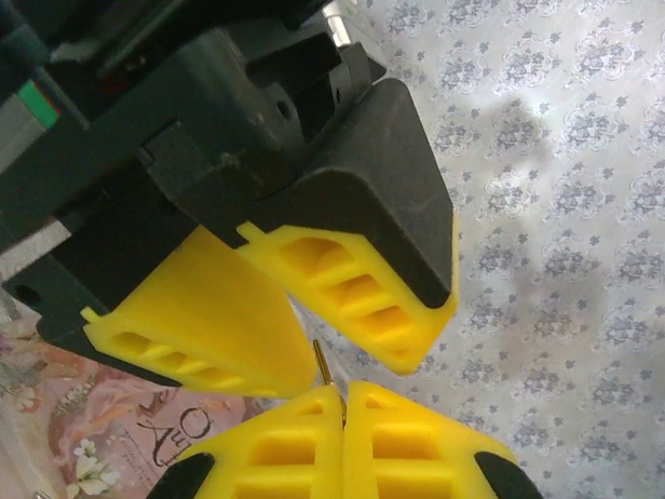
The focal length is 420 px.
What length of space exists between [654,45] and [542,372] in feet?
1.449

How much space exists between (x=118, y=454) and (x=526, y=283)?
526 mm

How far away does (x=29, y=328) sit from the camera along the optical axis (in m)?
0.306

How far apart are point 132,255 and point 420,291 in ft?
0.204

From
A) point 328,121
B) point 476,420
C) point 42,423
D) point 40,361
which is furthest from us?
point 476,420

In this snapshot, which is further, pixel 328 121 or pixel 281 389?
pixel 281 389

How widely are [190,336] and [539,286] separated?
23.04 inches

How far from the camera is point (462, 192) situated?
61.0cm

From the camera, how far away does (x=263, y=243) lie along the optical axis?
0.209 ft

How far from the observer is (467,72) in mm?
586

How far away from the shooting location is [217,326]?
0.343ft

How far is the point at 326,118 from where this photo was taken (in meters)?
0.078

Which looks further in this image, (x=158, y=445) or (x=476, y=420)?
(x=476, y=420)

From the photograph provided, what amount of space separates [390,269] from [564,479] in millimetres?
707

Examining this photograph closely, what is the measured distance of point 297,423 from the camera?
7.4cm

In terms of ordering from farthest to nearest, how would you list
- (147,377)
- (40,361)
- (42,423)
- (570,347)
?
(570,347) → (40,361) → (42,423) → (147,377)

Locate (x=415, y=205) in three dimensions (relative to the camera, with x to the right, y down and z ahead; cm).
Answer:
(1.4, -0.8, 7.4)

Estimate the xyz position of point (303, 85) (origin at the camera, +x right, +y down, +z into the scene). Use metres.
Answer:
(-0.005, -0.031, 0.079)

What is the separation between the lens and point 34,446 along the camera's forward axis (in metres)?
0.264

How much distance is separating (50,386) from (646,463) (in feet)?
2.292

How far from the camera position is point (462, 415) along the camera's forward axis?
0.651 metres

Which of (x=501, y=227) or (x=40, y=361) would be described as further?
(x=501, y=227)

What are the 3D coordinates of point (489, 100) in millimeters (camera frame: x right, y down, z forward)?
(219, -207, 580)
